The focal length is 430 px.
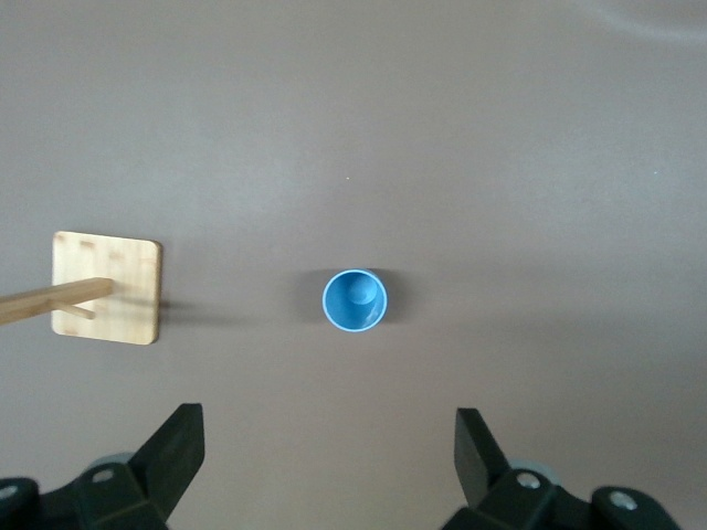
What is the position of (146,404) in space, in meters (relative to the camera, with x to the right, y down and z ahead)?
(-0.333, 0.213, 0.672)

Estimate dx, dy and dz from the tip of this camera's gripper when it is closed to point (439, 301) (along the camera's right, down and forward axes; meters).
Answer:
(0.131, -0.015, 0.467)

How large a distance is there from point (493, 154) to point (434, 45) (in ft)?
0.56

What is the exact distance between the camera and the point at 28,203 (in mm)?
647

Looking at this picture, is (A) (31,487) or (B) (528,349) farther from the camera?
(B) (528,349)

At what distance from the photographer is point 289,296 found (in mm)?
641

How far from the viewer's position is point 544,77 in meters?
0.59

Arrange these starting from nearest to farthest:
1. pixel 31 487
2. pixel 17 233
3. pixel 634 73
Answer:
pixel 31 487 < pixel 634 73 < pixel 17 233

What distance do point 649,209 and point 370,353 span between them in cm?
44.9

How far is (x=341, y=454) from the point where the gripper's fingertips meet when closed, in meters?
0.55

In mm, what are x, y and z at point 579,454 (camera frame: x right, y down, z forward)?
(337, 280, 644)

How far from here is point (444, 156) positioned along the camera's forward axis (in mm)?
608

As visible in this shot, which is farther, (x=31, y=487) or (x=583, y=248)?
(x=583, y=248)

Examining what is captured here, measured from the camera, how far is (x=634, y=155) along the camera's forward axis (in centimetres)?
59.5

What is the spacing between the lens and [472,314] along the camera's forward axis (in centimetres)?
63.0

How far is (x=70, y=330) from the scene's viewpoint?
65.6cm

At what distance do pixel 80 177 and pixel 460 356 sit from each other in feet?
2.07

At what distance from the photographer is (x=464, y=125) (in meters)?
0.60

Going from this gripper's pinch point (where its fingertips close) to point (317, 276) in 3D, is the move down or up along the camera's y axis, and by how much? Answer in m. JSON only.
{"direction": "up", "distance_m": 0.052}

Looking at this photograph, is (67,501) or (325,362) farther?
(325,362)

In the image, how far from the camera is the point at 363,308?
2.022 feet

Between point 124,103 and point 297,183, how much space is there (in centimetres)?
28.2

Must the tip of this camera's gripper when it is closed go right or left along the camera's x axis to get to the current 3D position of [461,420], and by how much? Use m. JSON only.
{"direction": "right", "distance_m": 0.045}

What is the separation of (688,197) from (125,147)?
2.674 feet

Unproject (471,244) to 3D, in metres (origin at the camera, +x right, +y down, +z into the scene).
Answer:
(0.165, -0.036, 0.620)

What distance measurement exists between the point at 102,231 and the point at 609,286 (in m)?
0.76

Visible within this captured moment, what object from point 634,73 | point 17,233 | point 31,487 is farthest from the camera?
point 17,233
